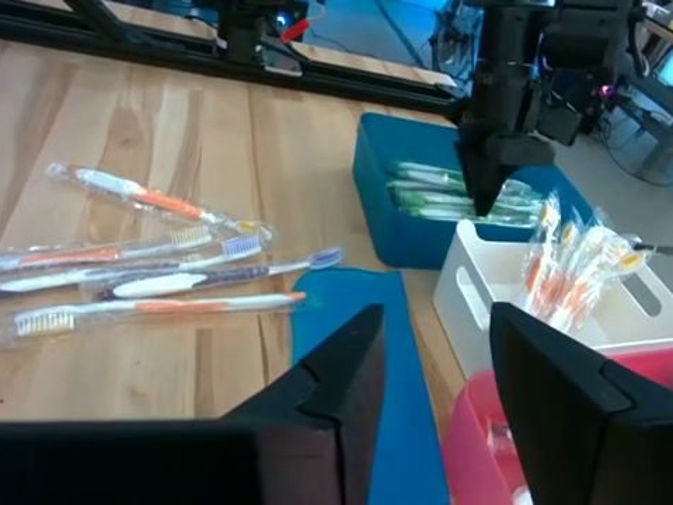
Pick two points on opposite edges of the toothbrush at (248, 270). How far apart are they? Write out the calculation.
Real size ≈ 18.6 cm
Edge pixels: (97, 295), (342, 256)
Size in pixels = √((342 − 97)² + (295 − 256)²) = 248 px
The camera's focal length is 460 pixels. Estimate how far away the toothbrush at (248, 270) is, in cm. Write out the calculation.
Distance from the camera = focal length × real size ÷ size in pixels = 460 × 18.6 ÷ 248 = 34.5 cm
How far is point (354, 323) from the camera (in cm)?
9.4
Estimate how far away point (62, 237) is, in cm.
34.3
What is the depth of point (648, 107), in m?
3.259
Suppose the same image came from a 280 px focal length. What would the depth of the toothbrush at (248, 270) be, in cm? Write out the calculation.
Distance from the camera = focal length × real size ÷ size in pixels = 280 × 18.6 ÷ 248 = 21.0 cm
